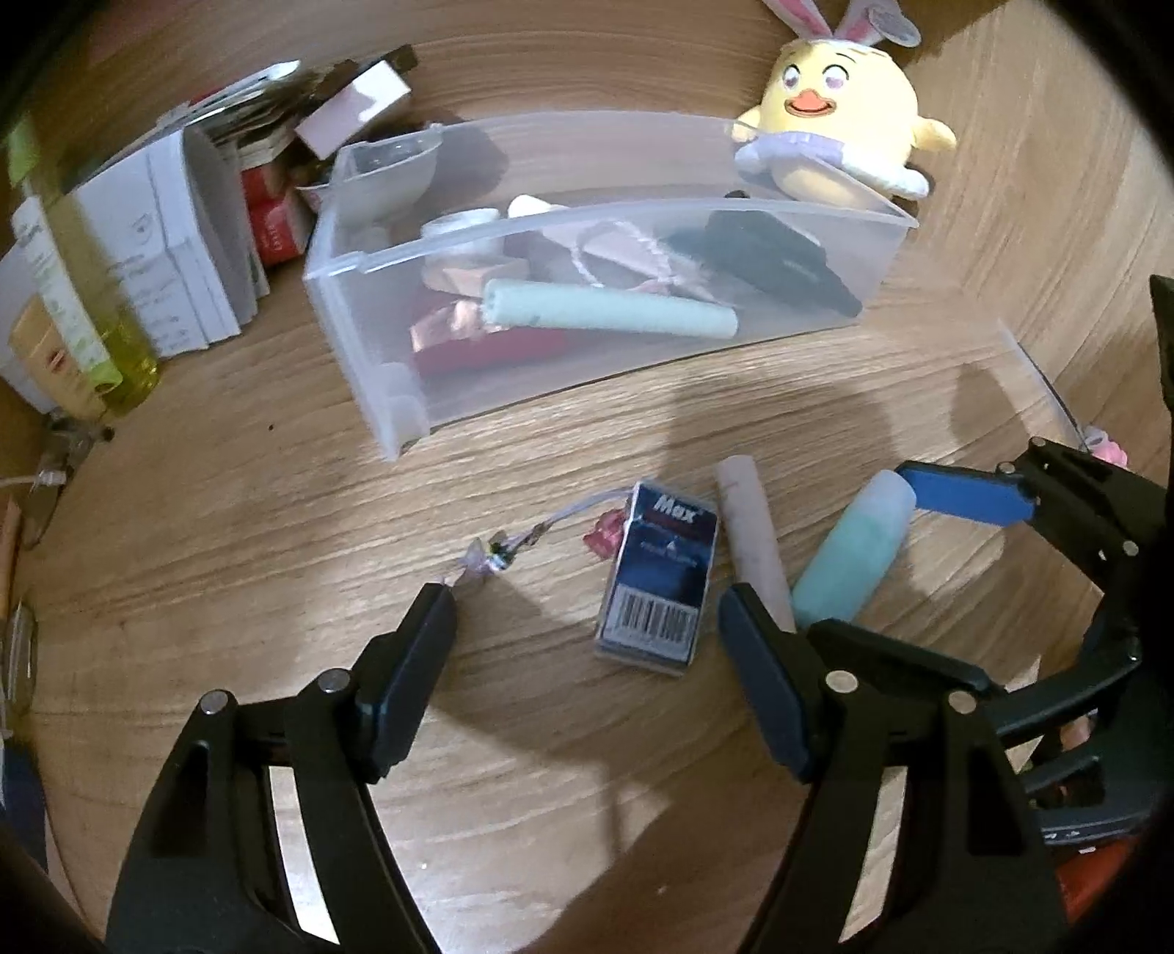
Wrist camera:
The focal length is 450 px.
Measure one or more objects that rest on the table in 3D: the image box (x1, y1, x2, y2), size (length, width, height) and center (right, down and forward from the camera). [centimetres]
dark blue small box: [596, 482, 718, 675]; [4.8, 2.7, 1.8]; [2.0, 2.9, 12.2] cm

